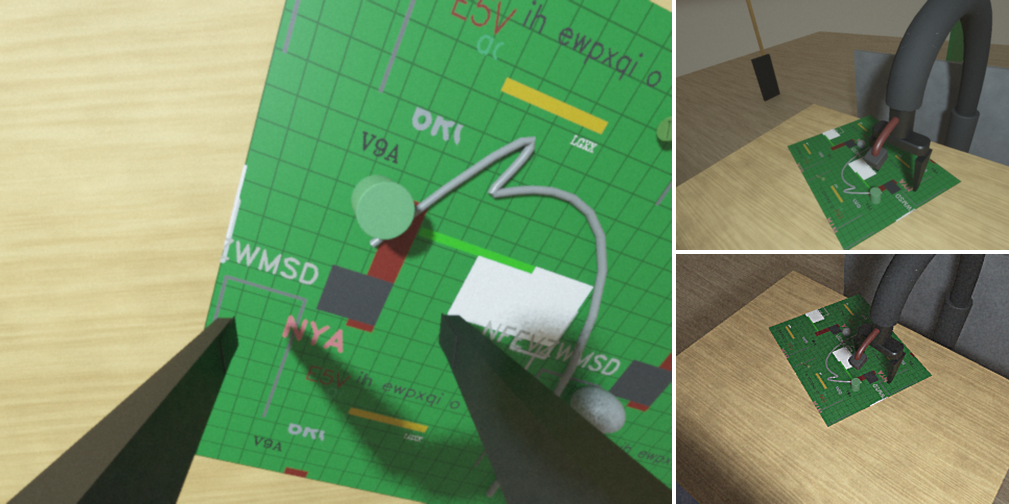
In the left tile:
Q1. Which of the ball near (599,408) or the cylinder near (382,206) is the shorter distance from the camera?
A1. The cylinder.

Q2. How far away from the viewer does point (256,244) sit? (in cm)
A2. 16.8 cm.

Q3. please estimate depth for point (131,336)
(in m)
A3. 0.187 m.

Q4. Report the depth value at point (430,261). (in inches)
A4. 6.9 in.

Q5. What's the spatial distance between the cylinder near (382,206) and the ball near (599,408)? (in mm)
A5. 189 mm.

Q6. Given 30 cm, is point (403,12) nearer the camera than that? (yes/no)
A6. Yes.

